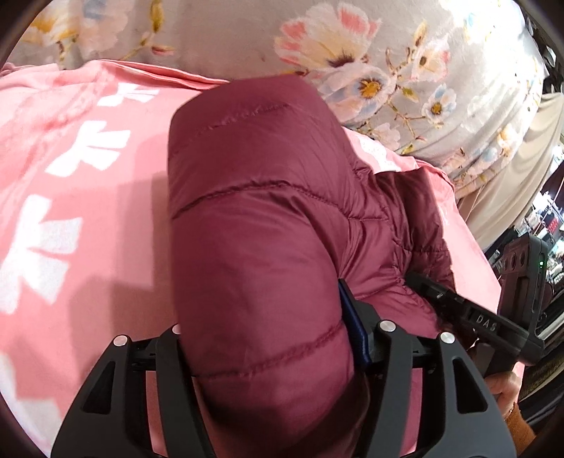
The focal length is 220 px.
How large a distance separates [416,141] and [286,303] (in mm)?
765

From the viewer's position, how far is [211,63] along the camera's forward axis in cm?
29.7

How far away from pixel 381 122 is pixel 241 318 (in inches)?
25.90

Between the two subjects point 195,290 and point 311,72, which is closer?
point 195,290

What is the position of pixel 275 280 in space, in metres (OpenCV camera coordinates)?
(-0.002, 0.017, 0.068)

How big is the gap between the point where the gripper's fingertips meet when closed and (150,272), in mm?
94

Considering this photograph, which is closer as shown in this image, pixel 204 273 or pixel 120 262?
pixel 204 273

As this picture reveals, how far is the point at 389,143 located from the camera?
601mm

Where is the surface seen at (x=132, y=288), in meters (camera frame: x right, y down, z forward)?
(-0.103, 0.041, 0.120)

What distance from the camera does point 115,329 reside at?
0.096 metres

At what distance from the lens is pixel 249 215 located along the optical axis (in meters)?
0.076

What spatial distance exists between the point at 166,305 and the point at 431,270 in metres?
0.225

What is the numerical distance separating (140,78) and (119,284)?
36.6cm

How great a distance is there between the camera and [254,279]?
6.6 centimetres

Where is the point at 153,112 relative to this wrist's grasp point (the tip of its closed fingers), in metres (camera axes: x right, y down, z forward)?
(-0.186, -0.204, 0.112)

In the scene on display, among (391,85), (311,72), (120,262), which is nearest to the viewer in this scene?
(120,262)

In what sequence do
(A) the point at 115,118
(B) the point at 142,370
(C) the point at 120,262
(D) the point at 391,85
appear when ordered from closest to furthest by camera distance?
(B) the point at 142,370, (C) the point at 120,262, (A) the point at 115,118, (D) the point at 391,85

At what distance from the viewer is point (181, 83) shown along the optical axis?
0.989ft

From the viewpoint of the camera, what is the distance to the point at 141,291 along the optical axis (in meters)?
0.121

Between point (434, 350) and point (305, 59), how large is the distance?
1.456ft

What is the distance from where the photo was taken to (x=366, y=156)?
1.537ft

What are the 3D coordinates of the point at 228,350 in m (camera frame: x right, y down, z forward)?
(-0.016, 0.037, 0.058)

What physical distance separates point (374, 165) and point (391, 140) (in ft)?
0.755

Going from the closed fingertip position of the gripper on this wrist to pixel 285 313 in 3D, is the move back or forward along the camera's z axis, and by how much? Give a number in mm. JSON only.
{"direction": "back", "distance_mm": 66}

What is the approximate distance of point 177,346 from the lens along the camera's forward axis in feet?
0.217

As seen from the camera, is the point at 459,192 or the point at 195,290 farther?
the point at 459,192

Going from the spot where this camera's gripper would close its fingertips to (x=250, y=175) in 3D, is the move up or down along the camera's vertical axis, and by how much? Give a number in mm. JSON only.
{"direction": "up", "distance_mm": 55}
